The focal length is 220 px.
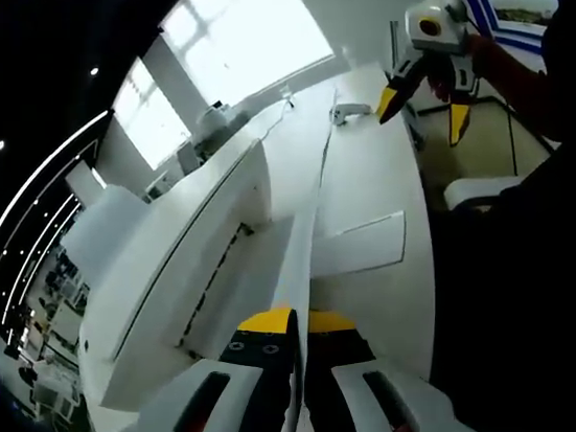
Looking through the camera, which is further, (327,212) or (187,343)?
(327,212)

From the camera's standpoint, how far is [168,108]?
2.734 metres

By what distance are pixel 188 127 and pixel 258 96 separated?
129.1 cm

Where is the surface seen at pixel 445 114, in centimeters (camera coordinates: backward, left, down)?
(-161.5, -158.7, -99.8)

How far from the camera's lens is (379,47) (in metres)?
1.544

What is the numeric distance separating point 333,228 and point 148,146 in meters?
4.305

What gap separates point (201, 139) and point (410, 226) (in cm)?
262.8

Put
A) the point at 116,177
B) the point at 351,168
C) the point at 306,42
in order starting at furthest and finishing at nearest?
the point at 116,177, the point at 306,42, the point at 351,168

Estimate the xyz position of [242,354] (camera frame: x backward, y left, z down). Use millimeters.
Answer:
(-70, 17, 52)

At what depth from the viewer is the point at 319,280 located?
0.261m

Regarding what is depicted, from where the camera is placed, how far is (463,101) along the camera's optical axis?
0.497 feet

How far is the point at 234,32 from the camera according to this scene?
1.790 m

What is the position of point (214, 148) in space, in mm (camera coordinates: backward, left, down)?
(-2479, 890, -816)

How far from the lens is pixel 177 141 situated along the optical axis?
124.34 inches

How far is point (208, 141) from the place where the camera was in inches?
94.95

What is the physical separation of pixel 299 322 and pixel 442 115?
2.419m

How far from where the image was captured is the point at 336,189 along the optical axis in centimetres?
37.8

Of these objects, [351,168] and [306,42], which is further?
[306,42]

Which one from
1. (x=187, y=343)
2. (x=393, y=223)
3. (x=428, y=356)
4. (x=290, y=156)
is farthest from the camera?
(x=290, y=156)

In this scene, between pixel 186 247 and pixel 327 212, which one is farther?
pixel 327 212

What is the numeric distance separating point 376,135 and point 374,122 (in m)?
0.080

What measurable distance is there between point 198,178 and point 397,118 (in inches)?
18.28

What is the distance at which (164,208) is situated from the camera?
1.081ft
